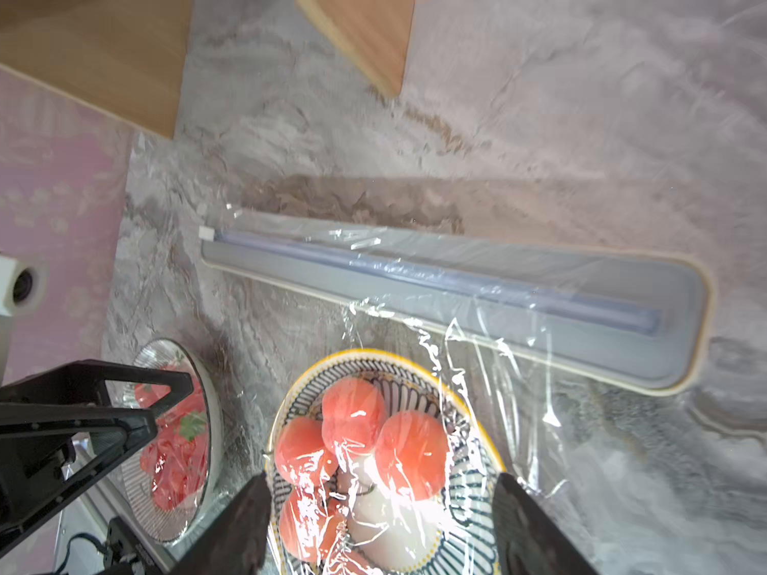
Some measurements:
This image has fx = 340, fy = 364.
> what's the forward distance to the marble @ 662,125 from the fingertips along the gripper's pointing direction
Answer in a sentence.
For the fingertips to be even with the marble @ 662,125, the arm must advance 14.6 centimetres.
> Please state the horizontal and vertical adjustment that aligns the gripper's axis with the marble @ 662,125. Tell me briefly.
It's 15.5 centimetres right and 8.3 centimetres up.
